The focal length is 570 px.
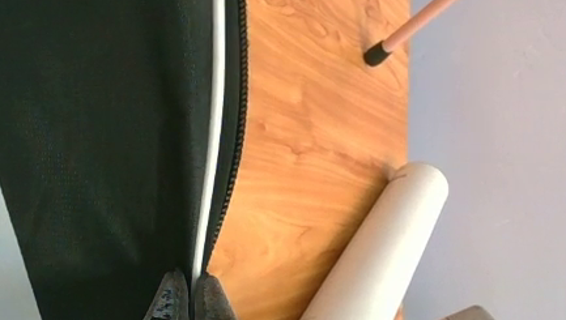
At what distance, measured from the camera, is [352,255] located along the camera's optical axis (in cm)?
51.5

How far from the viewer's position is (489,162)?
2.696ft

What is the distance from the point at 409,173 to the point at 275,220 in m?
0.276

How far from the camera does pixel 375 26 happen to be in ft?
2.186

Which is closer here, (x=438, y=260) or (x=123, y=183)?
(x=123, y=183)

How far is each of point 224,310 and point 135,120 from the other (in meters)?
0.106

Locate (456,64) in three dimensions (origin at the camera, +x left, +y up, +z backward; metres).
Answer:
(-0.238, 0.130, -0.854)

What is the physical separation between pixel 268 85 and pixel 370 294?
189mm

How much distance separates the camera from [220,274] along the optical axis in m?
0.356

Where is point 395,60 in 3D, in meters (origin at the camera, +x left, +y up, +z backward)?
(-0.132, 0.119, -0.732)

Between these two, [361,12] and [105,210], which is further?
[361,12]

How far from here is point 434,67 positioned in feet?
2.841

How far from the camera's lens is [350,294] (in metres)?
0.458

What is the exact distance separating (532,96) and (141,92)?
715mm

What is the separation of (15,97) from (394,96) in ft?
1.924

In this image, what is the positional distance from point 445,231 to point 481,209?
0.057m

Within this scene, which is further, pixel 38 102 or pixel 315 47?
pixel 315 47

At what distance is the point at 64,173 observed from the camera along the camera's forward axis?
0.199 meters

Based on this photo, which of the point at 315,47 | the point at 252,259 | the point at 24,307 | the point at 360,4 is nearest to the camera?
the point at 24,307

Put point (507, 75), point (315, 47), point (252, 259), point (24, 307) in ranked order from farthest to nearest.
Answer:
point (507, 75), point (315, 47), point (252, 259), point (24, 307)

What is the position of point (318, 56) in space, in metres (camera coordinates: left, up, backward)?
(-0.028, 0.088, -0.511)

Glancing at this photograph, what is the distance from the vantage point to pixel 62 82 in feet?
0.655

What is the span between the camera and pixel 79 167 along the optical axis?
20.0 cm
